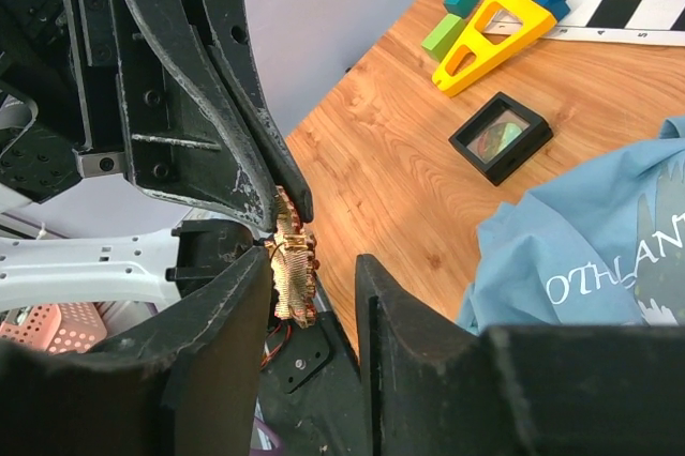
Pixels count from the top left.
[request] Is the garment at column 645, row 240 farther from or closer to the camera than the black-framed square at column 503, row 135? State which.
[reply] closer
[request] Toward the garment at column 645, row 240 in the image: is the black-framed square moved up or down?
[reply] down
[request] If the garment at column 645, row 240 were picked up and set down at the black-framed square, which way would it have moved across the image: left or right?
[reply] left
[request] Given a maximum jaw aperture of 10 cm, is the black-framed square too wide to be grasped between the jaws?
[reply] no
